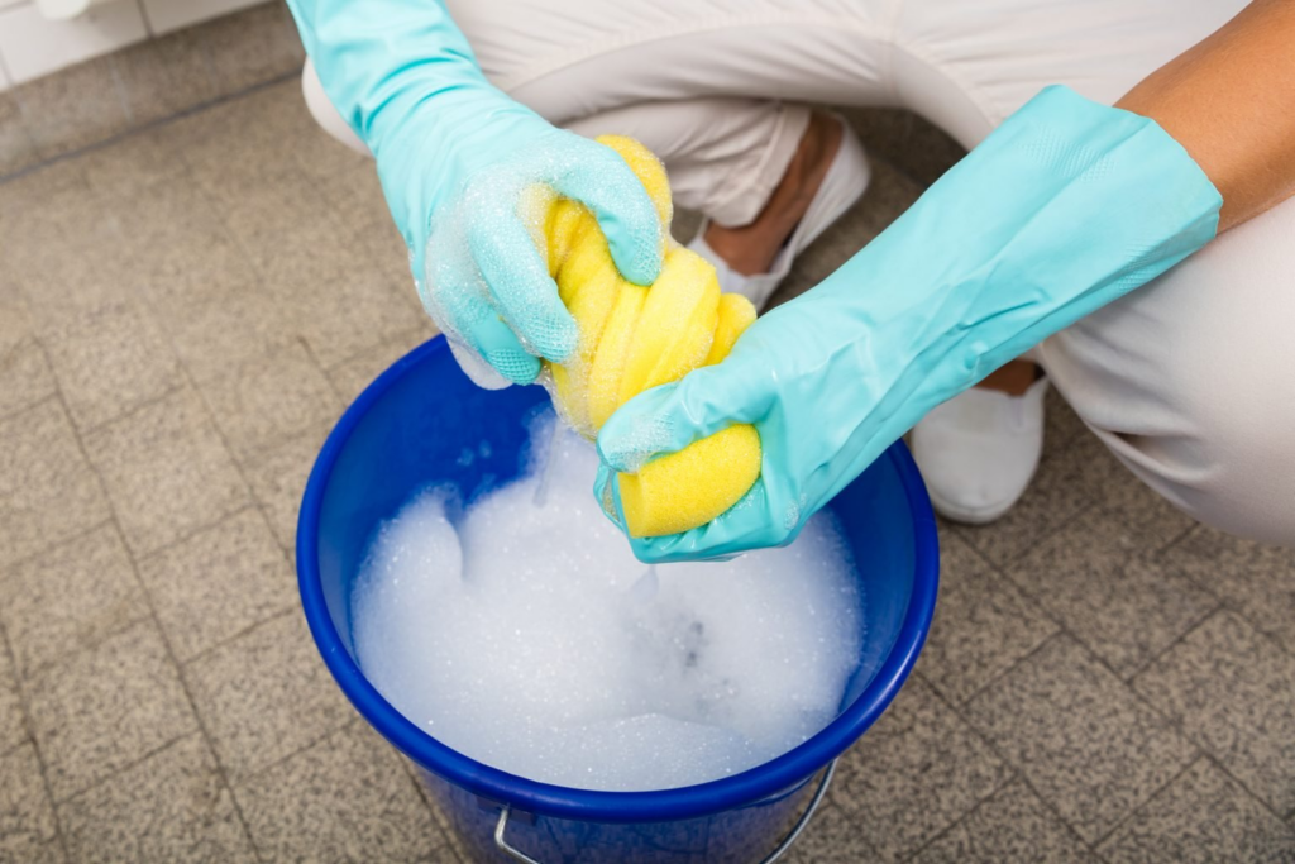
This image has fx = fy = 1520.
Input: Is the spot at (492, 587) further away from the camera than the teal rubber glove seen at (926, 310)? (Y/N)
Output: Y
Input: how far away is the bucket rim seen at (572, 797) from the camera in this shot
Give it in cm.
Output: It's roughly 59.5 centimeters from the lens.
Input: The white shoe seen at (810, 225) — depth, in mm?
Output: About 1023 millimeters.
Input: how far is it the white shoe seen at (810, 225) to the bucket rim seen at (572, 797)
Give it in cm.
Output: Best guess: 53.1 centimeters.
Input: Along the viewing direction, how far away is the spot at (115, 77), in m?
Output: Maybe 1.212 meters.
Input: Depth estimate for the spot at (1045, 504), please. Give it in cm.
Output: It's roughly 93.7 centimeters from the lens.
